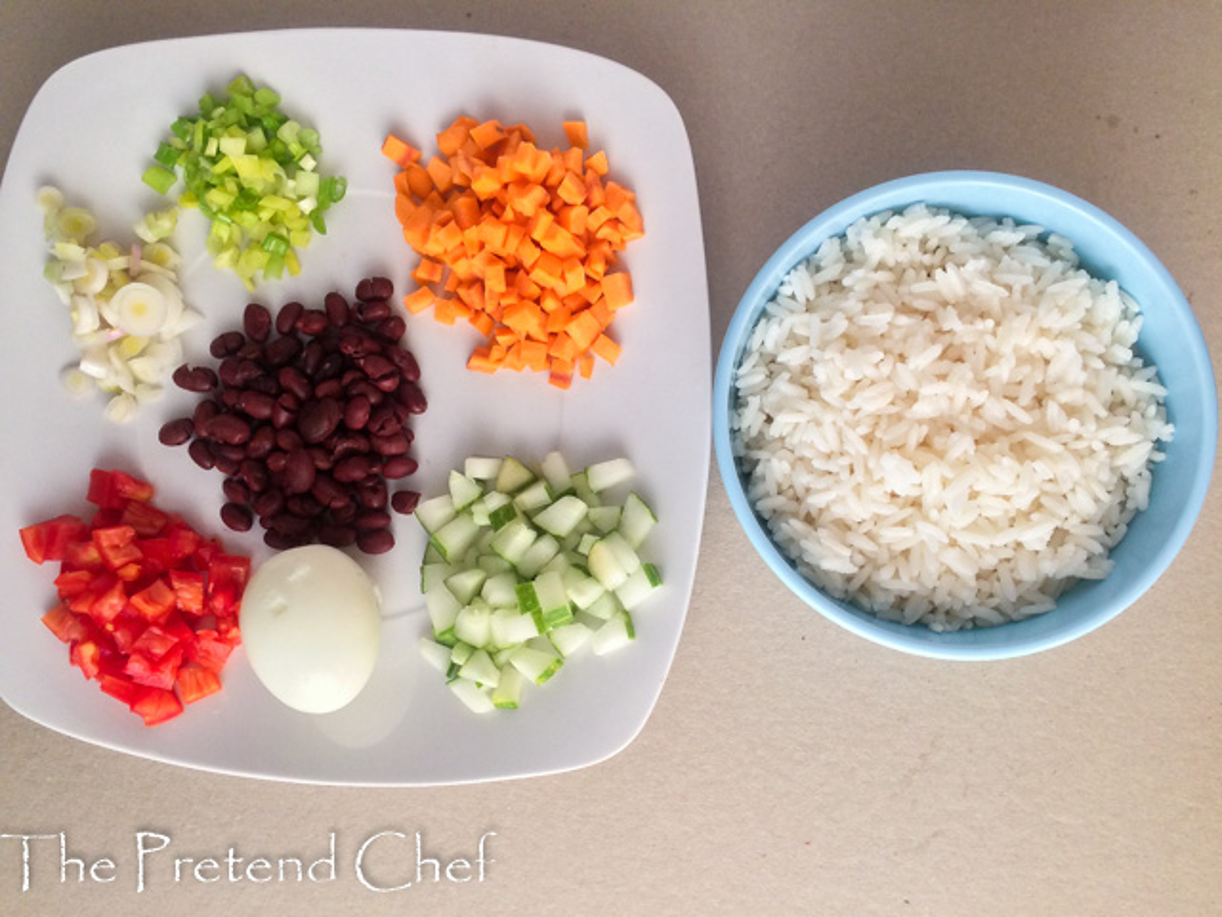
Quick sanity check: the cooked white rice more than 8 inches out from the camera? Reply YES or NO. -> YES
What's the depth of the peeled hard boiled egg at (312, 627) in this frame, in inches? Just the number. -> 16.7
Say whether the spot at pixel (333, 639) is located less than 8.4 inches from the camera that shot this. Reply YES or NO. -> NO
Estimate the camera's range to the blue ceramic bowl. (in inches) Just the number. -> 16.6
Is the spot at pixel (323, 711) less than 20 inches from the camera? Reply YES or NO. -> YES
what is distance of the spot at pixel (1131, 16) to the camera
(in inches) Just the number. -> 19.0
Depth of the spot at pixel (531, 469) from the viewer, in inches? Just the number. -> 17.9
